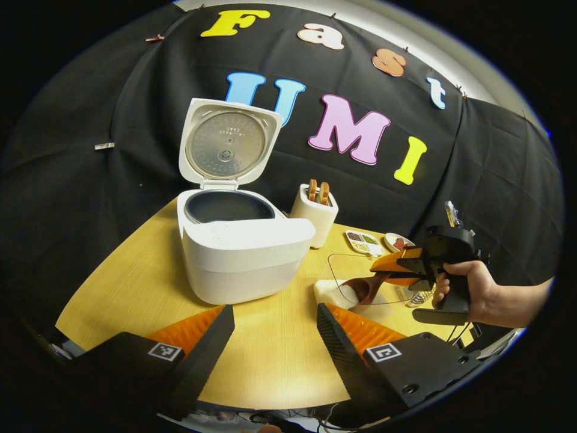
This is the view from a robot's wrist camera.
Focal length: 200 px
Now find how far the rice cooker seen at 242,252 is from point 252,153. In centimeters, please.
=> That's roughly 34.1 cm.
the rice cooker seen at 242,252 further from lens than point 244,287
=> no
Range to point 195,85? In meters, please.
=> It's roughly 0.558 m from the lens.
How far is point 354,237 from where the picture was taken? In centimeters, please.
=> Roughly 78.0 cm from the viewpoint.
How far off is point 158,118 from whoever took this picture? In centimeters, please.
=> Roughly 58.0 cm.
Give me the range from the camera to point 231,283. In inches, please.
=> 11.2 in or so.
